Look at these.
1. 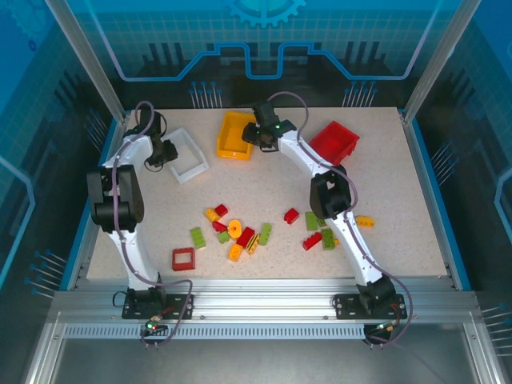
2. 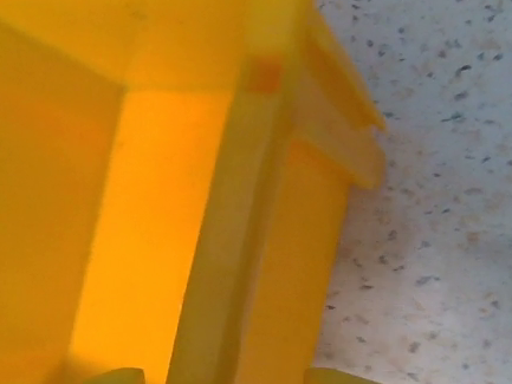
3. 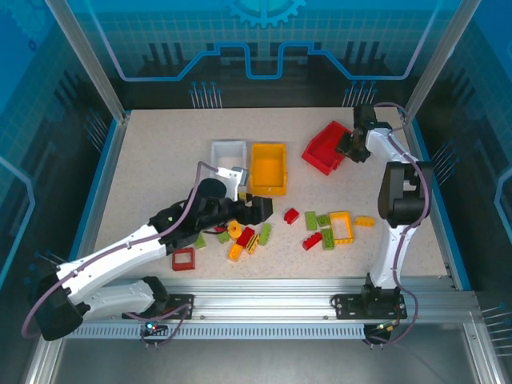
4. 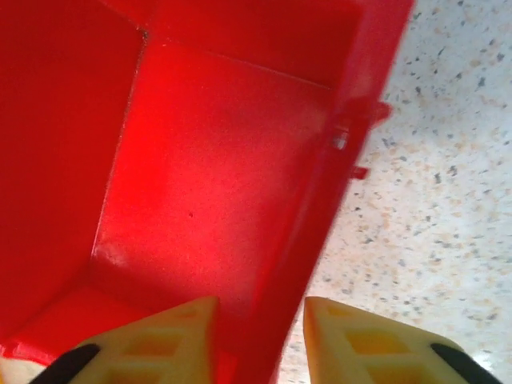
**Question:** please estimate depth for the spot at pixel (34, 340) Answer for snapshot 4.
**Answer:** 14.0 cm.

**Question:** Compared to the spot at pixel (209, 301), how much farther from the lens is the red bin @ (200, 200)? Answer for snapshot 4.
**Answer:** 7.6 cm.

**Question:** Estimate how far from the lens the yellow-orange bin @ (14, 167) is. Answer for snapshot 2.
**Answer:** 15.3 cm.

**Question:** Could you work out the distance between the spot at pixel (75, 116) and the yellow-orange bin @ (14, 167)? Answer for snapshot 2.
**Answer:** 3.0 cm.

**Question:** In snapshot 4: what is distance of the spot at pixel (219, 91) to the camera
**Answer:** 15.3 cm.

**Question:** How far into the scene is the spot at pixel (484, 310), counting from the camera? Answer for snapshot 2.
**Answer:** 12.4 cm.

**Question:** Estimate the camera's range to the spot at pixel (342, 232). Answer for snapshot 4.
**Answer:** 14.7 cm.

